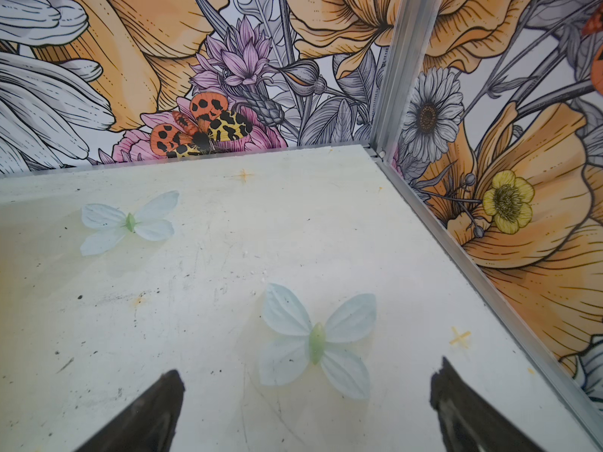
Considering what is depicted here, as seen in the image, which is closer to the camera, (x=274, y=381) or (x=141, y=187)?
(x=274, y=381)

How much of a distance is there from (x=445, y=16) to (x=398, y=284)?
1.086 ft

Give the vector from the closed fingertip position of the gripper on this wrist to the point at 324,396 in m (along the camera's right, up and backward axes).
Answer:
(0.015, -0.062, -0.087)

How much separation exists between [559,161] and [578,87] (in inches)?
2.21

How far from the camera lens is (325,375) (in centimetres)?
18.9

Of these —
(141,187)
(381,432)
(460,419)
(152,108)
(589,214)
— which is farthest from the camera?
(152,108)

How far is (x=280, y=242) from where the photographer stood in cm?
27.9

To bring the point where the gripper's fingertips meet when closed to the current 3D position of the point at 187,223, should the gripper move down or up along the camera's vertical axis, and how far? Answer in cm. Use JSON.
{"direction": "up", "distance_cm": 5.6}

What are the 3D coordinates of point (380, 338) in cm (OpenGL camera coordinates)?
(6.8, -9.0, -20.9)

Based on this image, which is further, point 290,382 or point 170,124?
point 170,124

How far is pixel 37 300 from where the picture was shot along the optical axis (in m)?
0.22

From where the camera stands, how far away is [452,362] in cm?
19.7

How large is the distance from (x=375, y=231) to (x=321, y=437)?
19.8 centimetres

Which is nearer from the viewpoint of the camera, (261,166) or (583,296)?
(583,296)

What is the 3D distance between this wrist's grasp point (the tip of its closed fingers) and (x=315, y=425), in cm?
10.5

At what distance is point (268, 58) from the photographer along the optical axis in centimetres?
36.4

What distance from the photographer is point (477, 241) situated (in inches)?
12.74

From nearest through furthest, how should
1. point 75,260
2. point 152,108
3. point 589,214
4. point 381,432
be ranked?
point 381,432
point 589,214
point 75,260
point 152,108

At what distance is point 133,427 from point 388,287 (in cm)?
22.1

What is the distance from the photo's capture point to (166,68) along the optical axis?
1.122 ft

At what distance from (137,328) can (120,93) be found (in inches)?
11.68

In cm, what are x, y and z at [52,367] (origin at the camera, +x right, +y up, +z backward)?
(-18.4, -9.8, -18.7)

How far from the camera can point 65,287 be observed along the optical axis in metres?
0.23

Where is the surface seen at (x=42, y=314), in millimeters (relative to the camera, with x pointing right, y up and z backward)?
(-217, -70, -215)

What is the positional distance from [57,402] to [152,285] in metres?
0.09

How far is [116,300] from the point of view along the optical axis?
0.23 m

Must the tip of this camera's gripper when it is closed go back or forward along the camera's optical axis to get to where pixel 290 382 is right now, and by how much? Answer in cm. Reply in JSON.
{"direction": "forward", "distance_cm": 9.2}
